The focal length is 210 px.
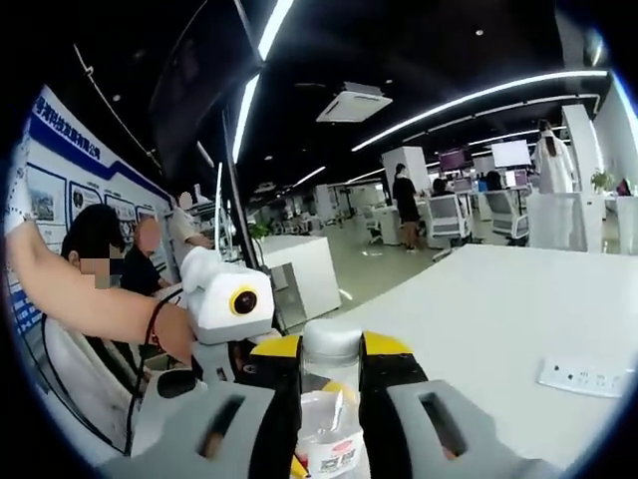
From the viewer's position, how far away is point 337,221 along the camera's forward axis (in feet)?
16.415

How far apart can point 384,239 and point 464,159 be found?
219.1cm

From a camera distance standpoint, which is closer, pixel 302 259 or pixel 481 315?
pixel 481 315

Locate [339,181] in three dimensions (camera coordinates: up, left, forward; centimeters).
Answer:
(156.3, -25.2, 516.0)

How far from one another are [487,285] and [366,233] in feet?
14.244

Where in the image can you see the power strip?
(585, 377)

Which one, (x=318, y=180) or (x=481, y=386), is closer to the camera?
(x=481, y=386)

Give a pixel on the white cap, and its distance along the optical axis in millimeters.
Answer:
[331,344], 103 millimeters

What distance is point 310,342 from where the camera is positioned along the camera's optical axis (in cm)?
10.5

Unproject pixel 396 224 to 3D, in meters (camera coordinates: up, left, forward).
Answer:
(0.356, -1.254, 3.806)

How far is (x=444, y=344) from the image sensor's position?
29.7 cm

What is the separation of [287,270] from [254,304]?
70.09 inches

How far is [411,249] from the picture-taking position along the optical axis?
3.464m

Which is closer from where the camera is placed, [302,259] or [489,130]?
[302,259]

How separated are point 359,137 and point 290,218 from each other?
8.344 feet

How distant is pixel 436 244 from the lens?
10.406ft

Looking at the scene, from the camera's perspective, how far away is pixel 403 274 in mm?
2547

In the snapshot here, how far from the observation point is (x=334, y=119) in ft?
10.195

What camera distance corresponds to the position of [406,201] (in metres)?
3.303
